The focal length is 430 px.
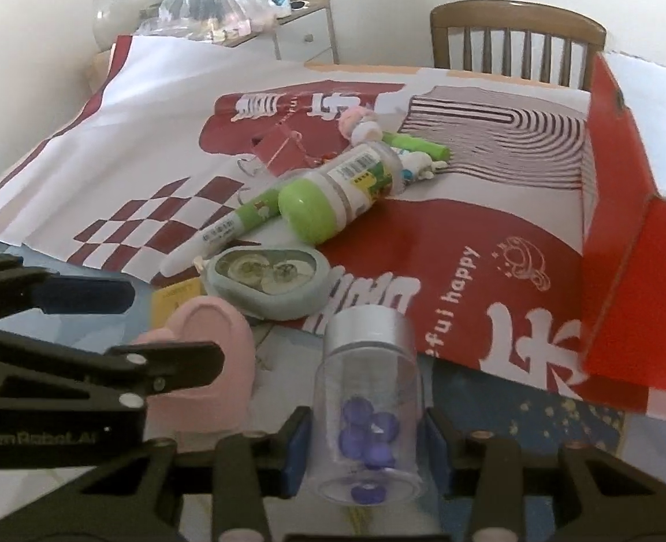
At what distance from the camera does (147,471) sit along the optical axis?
73mm

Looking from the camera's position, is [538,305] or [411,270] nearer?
[538,305]

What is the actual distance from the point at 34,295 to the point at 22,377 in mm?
95

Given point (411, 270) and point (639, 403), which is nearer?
point (639, 403)

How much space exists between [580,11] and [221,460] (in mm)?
1227

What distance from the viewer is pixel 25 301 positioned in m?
0.162

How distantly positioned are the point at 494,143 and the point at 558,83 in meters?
0.883

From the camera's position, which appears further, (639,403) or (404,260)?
(404,260)

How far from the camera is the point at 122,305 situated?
0.678ft

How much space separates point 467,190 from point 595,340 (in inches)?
6.52

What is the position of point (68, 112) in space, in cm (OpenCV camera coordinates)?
(-62.1, -38.3, 81.9)

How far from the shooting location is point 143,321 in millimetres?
270

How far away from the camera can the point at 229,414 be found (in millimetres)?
197

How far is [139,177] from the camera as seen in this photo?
0.439 meters

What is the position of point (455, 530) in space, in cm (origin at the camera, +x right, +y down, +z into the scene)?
(4.9, 10.6, 14.9)

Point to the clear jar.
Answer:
(368, 407)

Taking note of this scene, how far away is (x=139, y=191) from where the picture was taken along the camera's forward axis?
1.360 ft

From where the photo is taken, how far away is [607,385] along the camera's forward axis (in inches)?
7.05
